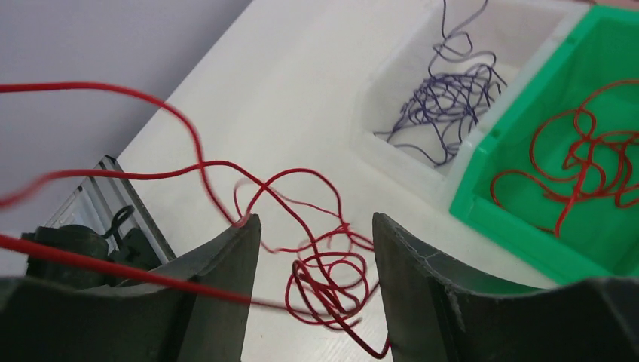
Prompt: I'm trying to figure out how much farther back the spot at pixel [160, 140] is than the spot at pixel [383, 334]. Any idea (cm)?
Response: About 26.1 cm.

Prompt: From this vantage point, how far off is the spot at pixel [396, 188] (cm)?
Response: Its depth is about 33.2 cm.

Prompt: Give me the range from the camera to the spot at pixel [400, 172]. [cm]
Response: The depth is 30.2 cm.

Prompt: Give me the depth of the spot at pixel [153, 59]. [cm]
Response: I'd estimate 57.8 cm.

